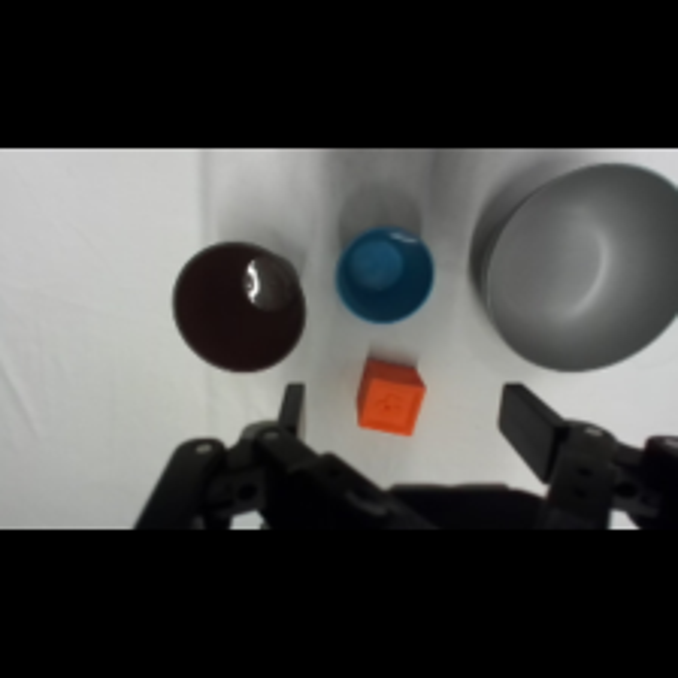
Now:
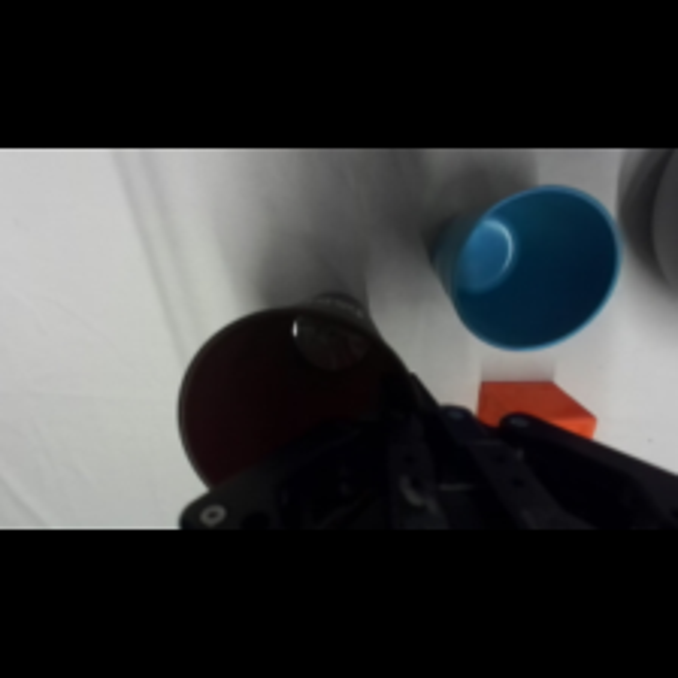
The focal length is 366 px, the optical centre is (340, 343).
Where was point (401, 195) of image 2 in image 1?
[332, 215]
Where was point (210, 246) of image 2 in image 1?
[198, 218]
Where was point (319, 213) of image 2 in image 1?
[277, 214]
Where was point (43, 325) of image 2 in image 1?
[63, 244]
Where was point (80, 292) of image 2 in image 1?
[97, 227]
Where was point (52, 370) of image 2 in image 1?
[60, 279]
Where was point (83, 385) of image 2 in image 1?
[79, 296]
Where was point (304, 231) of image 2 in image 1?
[264, 223]
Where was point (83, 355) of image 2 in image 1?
[86, 273]
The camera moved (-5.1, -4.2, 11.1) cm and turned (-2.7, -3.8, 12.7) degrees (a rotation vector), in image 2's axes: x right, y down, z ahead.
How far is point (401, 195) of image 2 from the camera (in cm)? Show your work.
In image 1: (332, 215)
Lens distortion: small
Without the rotation = (332, 215) rotated by (2.7, 3.8, -12.7) degrees = (326, 198)
Disparity in x = 326 − 401 = -75 px
Pixels from centre = 326 − 340 = -14 px
Depth = (focal length × move right − pixels from centre × move ahead) ÷ disparity = (366 × (-5.1) − (-14) × 11.1) ÷ (-75) = (-1866.6 − (-155.4)) ÷ (-75) = -1711.2 ÷ (-75) = 22.8 cm
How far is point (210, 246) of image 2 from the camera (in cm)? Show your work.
In image 1: (198, 218)
Lens distortion: small
Without the rotation = (198, 218) rotated by (2.7, 3.8, -12.7) degrees = (198, 234)
Disparity in x = 198 − 210 = -12 px
Pixels from centre = 198 − 340 = -142 px
Depth = (focal length × move right − pixels from centre × move ahead) ÷ disparity = (366 × (-5.1) − (-142) × 11.1) ÷ (-12) = (-1866.6 − (-1576.2)) ÷ (-12) = -290.4 ÷ (-12) = 24.2 cm
